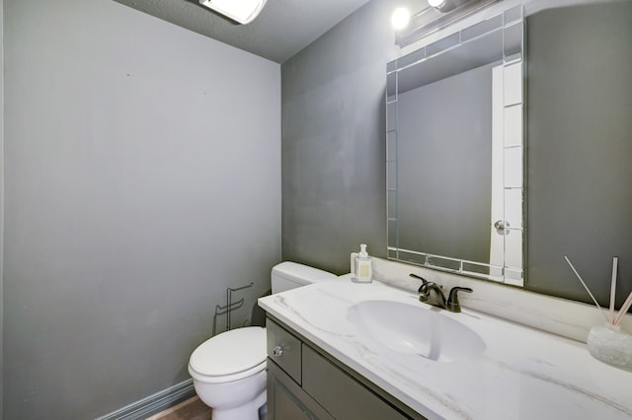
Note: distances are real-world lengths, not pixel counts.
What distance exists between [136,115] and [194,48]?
0.57 meters

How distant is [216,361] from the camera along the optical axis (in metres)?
1.27

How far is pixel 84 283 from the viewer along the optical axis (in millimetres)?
1291

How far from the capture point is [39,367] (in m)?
1.20

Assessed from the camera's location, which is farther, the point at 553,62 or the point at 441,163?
the point at 441,163

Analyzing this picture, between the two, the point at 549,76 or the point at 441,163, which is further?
the point at 441,163

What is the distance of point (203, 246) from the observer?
5.41ft

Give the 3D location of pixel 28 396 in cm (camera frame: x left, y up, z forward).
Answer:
(133, -87, 117)

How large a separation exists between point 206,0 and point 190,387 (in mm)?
2149

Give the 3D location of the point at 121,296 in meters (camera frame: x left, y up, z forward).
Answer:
(1.06, -0.47, 1.39)

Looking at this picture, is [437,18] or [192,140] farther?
[192,140]

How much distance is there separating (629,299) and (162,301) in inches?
75.7

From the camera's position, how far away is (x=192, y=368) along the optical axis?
1.24m

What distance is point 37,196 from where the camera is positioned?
3.87ft

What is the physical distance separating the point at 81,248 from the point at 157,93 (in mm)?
933

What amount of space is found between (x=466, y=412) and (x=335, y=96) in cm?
151

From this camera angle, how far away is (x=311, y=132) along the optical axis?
1.71 m

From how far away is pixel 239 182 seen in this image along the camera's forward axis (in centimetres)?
179

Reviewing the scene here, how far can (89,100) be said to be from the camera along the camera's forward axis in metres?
1.29

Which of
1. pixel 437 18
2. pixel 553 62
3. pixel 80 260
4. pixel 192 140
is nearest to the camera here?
pixel 553 62

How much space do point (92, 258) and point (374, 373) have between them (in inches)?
58.0

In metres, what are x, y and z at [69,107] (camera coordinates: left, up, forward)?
(1.21, 0.50, 1.24)

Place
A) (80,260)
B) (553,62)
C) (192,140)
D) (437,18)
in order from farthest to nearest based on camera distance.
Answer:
(192,140)
(80,260)
(437,18)
(553,62)
